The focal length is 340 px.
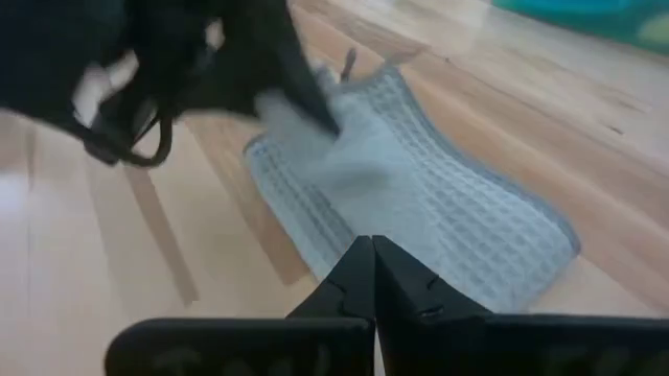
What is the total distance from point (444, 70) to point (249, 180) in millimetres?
186

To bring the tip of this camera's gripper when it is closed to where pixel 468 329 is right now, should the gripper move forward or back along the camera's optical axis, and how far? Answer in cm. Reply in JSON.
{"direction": "back", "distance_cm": 6.7}

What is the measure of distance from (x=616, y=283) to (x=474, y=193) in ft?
0.262

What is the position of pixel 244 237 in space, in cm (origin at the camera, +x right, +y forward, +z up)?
(-5.8, 21.6, -3.0)

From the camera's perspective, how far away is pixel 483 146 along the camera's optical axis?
0.230 meters

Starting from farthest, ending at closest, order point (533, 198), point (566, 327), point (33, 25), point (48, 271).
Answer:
1. point (48, 271)
2. point (533, 198)
3. point (33, 25)
4. point (566, 327)

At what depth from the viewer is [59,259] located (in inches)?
9.00

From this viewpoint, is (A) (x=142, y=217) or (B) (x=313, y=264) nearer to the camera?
(B) (x=313, y=264)

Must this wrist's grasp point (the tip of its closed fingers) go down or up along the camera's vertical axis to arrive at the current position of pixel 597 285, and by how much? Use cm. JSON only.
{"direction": "down", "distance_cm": 2.9}

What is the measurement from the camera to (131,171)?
0.893ft

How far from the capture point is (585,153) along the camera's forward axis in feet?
0.703

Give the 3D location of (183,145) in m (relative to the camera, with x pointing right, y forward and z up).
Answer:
(-0.126, 0.280, 0.037)

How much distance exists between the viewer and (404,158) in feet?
0.737

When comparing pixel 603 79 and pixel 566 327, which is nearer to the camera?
pixel 566 327

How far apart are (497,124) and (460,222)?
92 mm

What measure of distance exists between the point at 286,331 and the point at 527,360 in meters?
0.026

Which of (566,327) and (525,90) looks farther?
(525,90)

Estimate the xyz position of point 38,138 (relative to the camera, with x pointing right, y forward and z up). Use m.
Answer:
(-0.286, 0.323, 0.050)

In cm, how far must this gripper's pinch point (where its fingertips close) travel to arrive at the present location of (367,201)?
9.7

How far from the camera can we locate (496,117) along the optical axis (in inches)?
9.66

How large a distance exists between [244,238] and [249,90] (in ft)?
0.314

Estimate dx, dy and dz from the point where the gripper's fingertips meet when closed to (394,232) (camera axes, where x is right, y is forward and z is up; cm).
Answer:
(2.3, 8.4, -0.6)

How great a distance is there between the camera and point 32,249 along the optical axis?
0.782 ft

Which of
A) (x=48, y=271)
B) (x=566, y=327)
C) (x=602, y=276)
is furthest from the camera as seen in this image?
(x=48, y=271)

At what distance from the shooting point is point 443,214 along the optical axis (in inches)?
7.78

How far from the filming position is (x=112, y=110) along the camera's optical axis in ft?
0.544

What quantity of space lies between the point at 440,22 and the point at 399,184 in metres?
0.215
